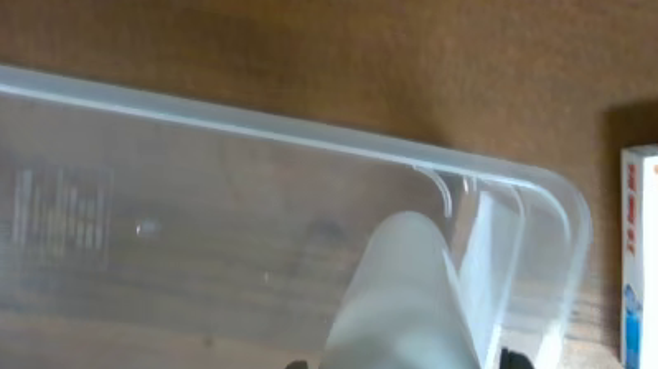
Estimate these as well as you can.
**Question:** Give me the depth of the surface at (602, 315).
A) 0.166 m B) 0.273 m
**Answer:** B)

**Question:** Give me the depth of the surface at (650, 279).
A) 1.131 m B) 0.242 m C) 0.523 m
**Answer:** B)

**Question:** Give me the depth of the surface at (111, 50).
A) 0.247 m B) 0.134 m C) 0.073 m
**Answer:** A)

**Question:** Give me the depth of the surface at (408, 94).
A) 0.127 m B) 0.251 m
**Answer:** B)

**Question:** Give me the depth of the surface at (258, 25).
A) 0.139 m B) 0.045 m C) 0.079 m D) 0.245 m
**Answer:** D)

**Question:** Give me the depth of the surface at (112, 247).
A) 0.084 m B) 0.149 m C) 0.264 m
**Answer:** C)

